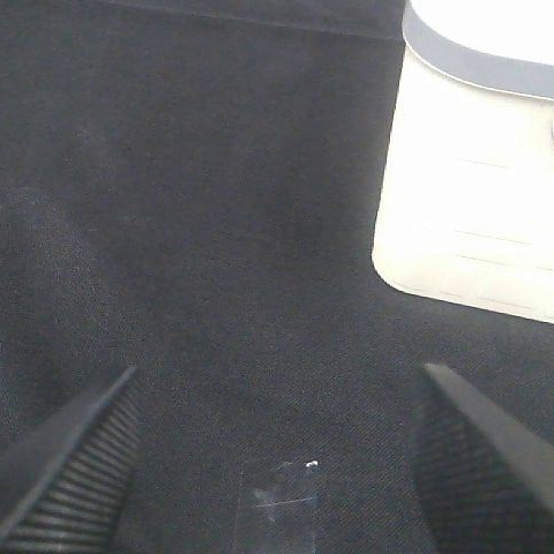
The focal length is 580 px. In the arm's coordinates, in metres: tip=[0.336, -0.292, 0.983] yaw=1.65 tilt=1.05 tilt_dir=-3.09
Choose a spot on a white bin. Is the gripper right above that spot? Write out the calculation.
White bin: at (506, 230)
Where the gripper would land: below the picture
Offset right in the picture ≈ 0.155 m
Offset up in the picture ≈ 0.185 m
Picture right, in the arm's axes = (cos(yaw), sin(yaw)) = (cos(1.65), sin(1.65)) = (-0.079, 0.997)
Picture up, in the arm's axes = (-sin(yaw), cos(yaw)) = (-0.997, -0.079)
Move = offset right · picture right + offset up · picture up = 0.155 · (-0.079, 0.997) + 0.185 · (-0.997, -0.079) = (-0.197, 0.140) m
Goal = tip + move = (0.336, -0.292) + (-0.197, 0.140) = (0.139, -0.152) m
Distance to move = √((-0.197)² + 0.140²) = 0.242 m
Lined up (within 0.02 m)? 0.242 ≥ 0.02, so no
